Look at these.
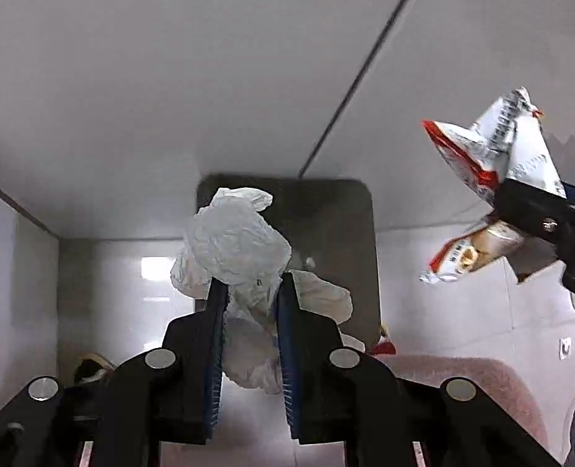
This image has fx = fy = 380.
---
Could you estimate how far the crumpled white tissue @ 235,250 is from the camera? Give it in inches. 4.9 inches
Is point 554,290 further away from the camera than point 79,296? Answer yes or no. yes
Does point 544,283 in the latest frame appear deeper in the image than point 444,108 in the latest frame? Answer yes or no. yes
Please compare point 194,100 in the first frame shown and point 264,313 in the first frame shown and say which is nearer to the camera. point 264,313 in the first frame shown
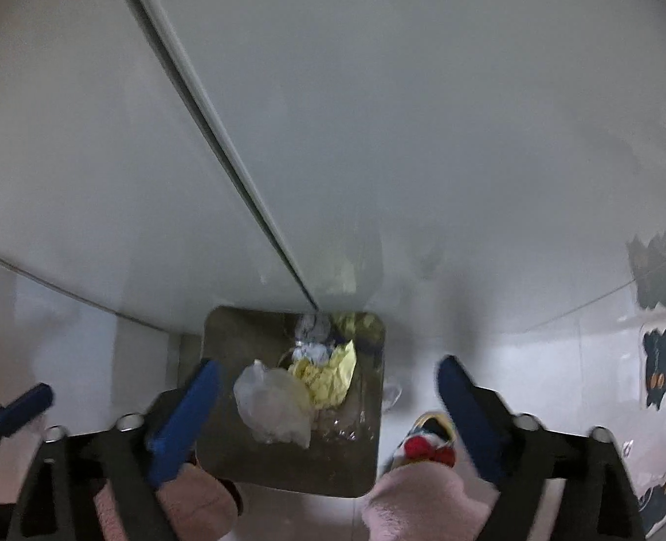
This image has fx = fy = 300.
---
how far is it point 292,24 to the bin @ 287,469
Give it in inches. 13.6 inches
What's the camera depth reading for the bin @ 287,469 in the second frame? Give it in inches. 10.5 inches
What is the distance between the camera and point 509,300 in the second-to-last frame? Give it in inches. 33.3 inches
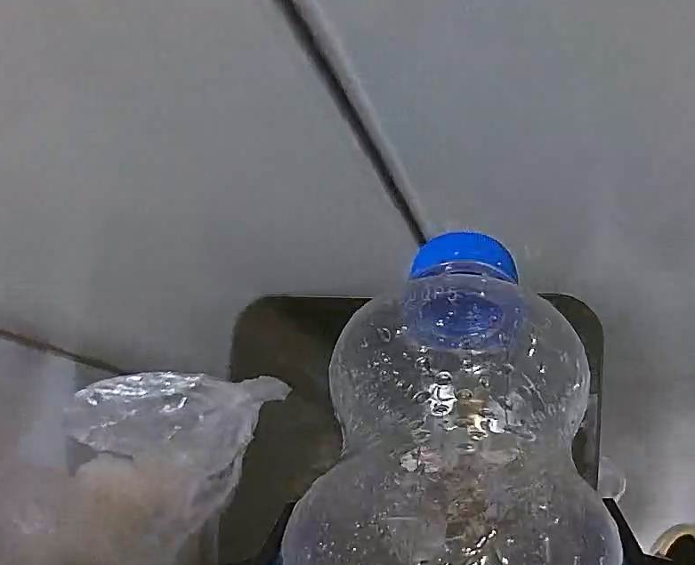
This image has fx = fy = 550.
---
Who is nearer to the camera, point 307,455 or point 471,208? point 471,208
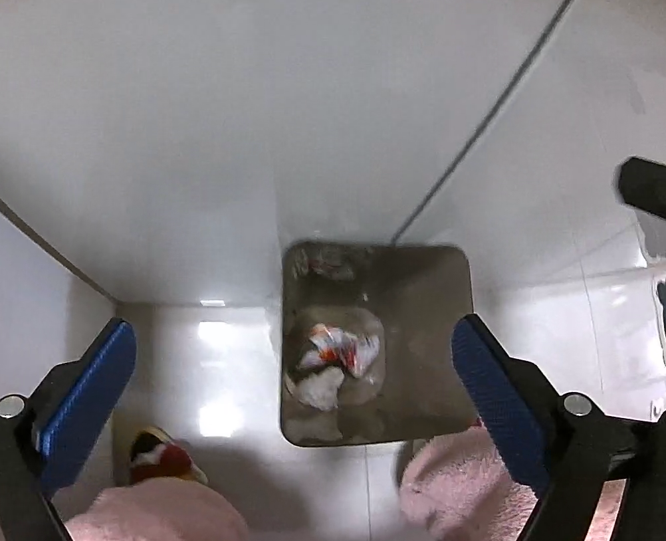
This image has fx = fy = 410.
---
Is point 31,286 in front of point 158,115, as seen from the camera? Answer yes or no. no
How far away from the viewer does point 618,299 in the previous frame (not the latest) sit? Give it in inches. 10.0 inches
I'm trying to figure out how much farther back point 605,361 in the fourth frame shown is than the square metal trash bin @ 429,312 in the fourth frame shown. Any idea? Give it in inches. 15.1 inches
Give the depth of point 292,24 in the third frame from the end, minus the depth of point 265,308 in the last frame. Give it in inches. -25.3 inches
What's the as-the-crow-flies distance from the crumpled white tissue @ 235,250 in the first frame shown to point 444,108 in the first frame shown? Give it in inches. 10.2 inches
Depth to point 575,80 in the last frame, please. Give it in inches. 7.5 inches
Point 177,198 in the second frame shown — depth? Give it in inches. 5.2 inches
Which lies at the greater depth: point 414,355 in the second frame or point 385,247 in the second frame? point 414,355 in the second frame
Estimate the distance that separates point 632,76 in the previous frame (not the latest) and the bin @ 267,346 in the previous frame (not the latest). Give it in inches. 8.9 inches
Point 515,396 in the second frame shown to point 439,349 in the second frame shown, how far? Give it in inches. 8.7 inches
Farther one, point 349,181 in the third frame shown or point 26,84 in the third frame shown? point 349,181 in the third frame shown
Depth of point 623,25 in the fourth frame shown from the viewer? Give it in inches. 5.8 inches
